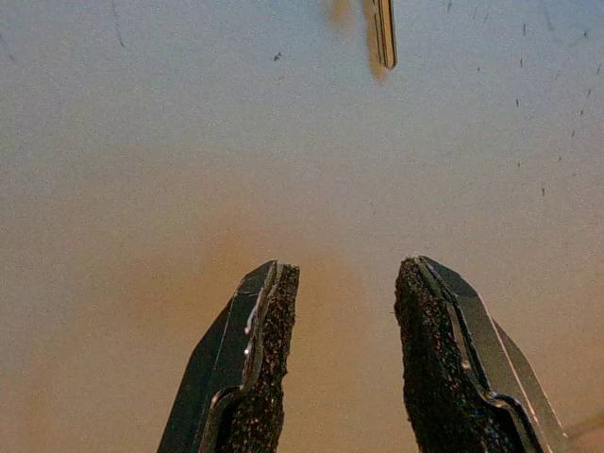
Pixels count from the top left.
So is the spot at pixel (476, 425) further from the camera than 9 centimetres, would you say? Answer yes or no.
No

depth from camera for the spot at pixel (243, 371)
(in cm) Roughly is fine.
Roughly 7 centimetres from the viewpoint.

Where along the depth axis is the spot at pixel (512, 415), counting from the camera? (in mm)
The camera is 61 millimetres from the spot at pixel (512, 415).

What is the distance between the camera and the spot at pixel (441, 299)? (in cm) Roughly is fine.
Roughly 8 centimetres.

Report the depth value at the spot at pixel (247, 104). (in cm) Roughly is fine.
Looks like 14 centimetres.

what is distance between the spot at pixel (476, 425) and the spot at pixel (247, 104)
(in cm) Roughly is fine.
I get 12 centimetres.

